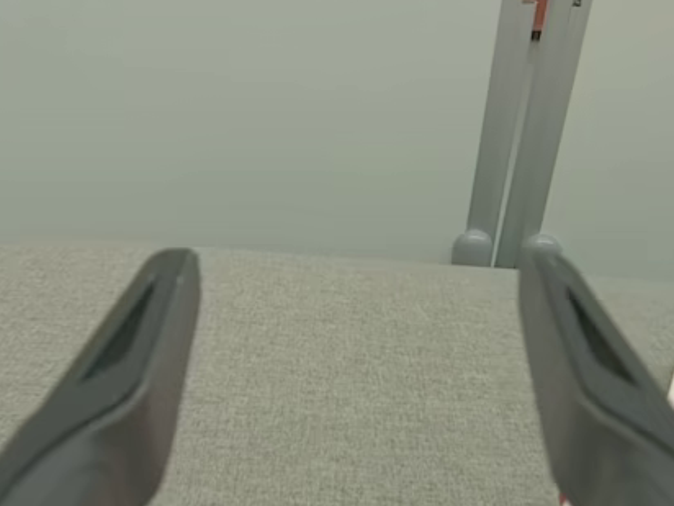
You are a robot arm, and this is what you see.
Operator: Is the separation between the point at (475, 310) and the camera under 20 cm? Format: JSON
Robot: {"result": false}
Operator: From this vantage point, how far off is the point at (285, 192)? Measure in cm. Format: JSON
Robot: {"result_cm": 78.1}
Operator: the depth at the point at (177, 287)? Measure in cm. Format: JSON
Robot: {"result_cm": 9.6}
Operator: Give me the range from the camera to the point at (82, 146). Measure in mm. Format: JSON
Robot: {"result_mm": 752}
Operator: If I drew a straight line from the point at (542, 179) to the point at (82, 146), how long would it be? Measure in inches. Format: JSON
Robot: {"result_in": 17.4}
